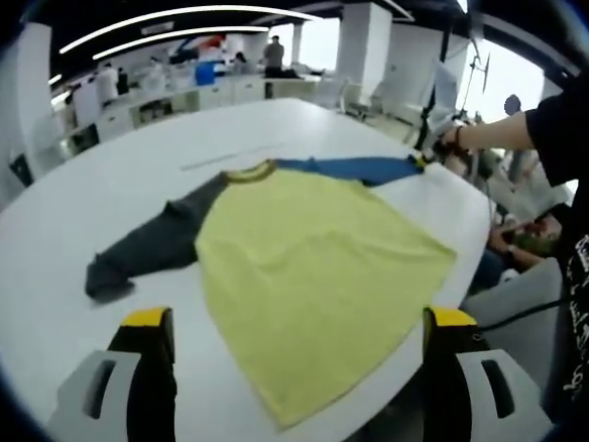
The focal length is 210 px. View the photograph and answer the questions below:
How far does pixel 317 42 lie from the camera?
3928 mm

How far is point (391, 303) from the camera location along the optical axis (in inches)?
9.49

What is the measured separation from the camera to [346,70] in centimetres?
331.4

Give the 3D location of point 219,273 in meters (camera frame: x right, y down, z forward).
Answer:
(-0.097, 0.068, 0.259)

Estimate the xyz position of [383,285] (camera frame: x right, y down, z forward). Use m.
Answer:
(0.120, 0.087, 0.262)

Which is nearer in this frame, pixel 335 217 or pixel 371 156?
pixel 335 217

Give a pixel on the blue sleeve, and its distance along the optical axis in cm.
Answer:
(354,170), 48.7 cm

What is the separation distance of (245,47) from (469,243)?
6394 millimetres

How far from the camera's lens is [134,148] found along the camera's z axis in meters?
0.562

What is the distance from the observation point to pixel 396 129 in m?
3.245

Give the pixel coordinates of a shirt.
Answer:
(315, 270)

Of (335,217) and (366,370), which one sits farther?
(335,217)

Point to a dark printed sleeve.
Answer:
(583, 185)

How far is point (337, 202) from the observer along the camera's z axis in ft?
1.267

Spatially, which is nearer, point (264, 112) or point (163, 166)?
point (163, 166)

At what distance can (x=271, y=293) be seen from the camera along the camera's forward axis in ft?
0.811

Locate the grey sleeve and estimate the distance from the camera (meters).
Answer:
(147, 248), 0.271 meters

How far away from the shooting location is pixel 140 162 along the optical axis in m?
0.479

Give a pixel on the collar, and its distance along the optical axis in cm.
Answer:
(248, 172), 44.0 cm

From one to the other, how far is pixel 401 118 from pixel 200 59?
517.9 cm

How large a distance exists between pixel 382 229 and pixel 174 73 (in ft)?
7.941

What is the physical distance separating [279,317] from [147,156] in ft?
1.938

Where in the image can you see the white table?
(56,225)
